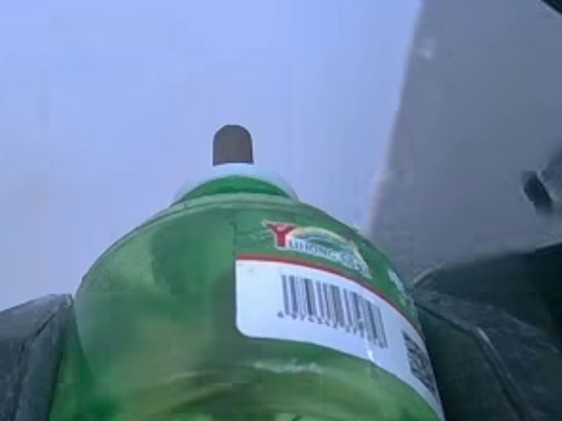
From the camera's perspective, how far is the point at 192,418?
0.070 meters

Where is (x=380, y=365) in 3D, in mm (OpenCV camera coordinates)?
(9, 14, 72)

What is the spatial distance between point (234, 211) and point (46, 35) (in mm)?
302

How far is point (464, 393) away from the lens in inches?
3.16

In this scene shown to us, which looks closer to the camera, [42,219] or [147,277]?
[147,277]

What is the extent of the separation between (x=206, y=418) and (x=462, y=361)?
1.11 inches

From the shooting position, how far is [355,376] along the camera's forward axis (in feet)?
0.229

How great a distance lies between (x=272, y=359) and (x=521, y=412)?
24mm

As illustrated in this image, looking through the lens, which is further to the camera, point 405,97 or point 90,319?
point 405,97

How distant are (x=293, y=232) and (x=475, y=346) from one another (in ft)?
0.072

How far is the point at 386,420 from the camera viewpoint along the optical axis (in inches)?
2.83

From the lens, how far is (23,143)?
359mm

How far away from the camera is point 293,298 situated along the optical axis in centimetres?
7.4

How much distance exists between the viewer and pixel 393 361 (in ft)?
0.242

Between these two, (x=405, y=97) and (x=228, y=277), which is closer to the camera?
(x=228, y=277)

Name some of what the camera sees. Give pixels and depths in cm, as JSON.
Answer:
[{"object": "green bottle", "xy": [253, 387], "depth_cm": 6.8}]

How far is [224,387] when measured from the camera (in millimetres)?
68

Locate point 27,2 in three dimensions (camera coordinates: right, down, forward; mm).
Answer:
(-116, -96, 337)
